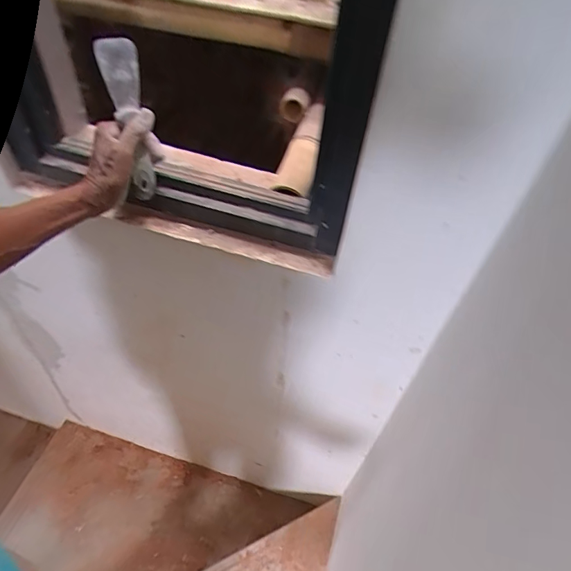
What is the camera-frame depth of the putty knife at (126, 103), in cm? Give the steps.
Opposite edges: (106, 37), (152, 197)
Real size across the view: about 20.6 cm
Apparent size = sqrt((152 - 106)^2 + (197 - 37)^2) = 166 px
Focal length: about 450 px
Distance = focal length * real size / apparent size = 450 * 20.6 / 166 = 55.8 cm
